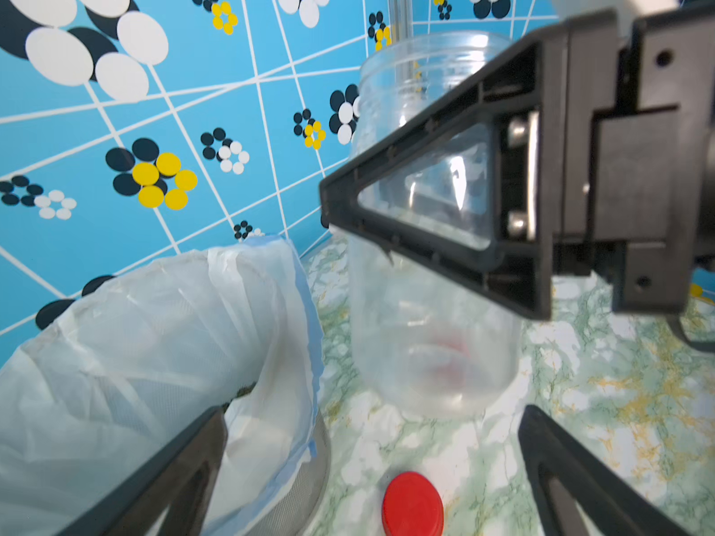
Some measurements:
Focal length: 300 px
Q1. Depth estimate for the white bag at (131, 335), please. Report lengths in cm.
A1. 32.3 cm

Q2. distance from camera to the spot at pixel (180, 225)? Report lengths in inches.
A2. 21.2 in

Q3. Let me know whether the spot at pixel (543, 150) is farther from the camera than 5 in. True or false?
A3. False

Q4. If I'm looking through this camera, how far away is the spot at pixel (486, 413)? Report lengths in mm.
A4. 432 mm

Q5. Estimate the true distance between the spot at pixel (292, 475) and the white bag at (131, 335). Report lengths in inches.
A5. 8.6 in

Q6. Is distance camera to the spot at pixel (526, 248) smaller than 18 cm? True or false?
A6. True

